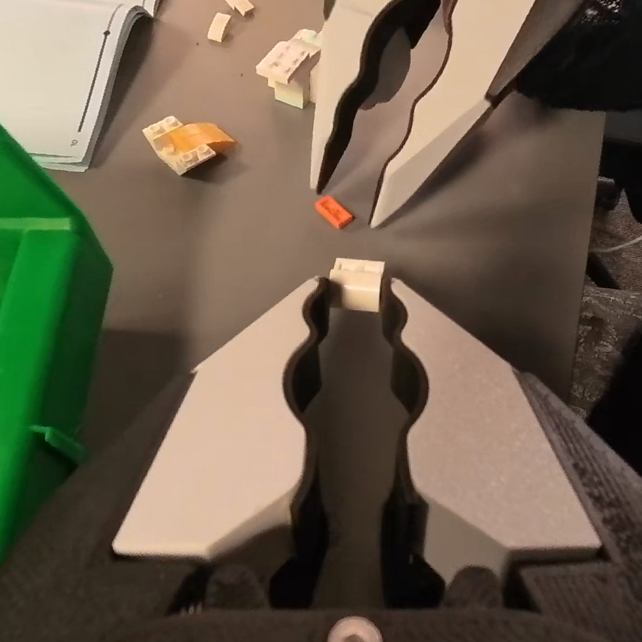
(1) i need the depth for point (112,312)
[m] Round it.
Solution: roughly 0.19 m
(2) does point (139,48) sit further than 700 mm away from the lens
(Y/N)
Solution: N
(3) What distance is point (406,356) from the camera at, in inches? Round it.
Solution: roughly 4 in
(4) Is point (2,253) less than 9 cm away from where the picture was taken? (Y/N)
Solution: N
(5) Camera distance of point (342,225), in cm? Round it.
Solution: roughly 21 cm
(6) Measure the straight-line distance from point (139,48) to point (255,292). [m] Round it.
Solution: roughly 0.17 m
